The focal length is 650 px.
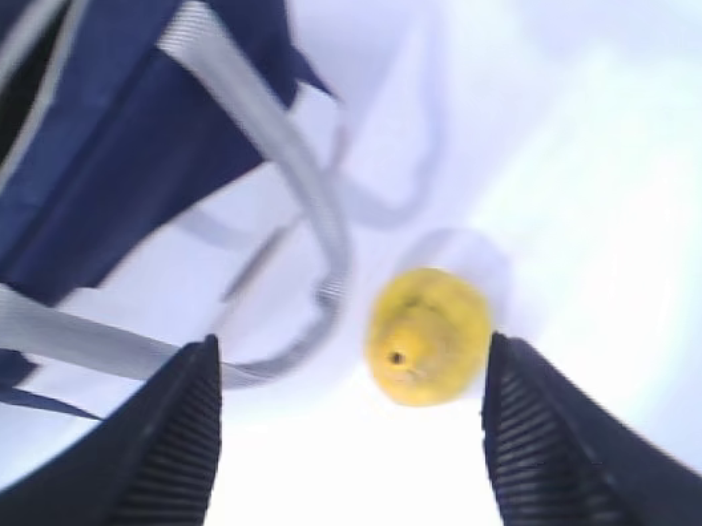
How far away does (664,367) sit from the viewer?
302 millimetres

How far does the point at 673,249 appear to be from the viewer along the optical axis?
30.8 cm

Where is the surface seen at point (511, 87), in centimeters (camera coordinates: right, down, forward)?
(8.6, -9.5, 34.8)

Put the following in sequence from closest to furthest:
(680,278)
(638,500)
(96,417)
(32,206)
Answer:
(638,500), (32,206), (680,278), (96,417)

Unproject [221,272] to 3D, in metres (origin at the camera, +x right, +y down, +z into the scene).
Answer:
(-0.077, 0.006, 0.388)

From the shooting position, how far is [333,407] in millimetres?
355

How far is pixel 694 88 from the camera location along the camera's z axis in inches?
12.36

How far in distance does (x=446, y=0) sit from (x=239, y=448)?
27.9cm

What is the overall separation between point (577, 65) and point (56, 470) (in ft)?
1.070

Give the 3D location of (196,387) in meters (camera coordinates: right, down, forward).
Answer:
(-0.024, 0.019, 0.103)

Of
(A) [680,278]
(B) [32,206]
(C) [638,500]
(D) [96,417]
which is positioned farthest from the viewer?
(D) [96,417]

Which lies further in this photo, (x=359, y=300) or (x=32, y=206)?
(x=359, y=300)

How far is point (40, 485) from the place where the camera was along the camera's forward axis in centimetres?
7.4

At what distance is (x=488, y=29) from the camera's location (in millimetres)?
357

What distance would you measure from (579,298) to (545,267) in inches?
0.86

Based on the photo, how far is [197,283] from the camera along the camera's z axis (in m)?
0.393

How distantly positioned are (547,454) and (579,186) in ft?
0.859

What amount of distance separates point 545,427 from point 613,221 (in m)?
0.255

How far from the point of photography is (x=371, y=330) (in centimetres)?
34.6

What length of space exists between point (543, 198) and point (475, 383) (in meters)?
0.101

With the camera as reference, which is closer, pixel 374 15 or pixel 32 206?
pixel 32 206

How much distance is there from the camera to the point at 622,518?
0.223 feet

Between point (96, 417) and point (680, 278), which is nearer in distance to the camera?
point (680, 278)
